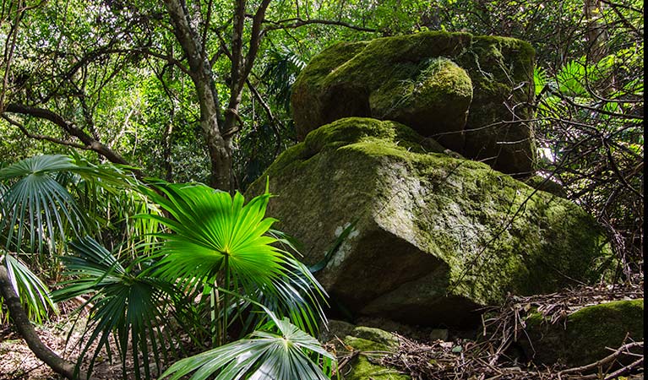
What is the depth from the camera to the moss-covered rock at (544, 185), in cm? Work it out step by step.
Edges: (525, 181), (567, 195)
Real size across the line of sight ≈ 35.2 cm
Size in the image = √((567 - 525)² + (195 - 181)²) = 44 px
Focal length ≈ 520 px
Distance from the camera = focal length · real size / size in the image = 520 · 35.2 / 44 = 416.0 cm
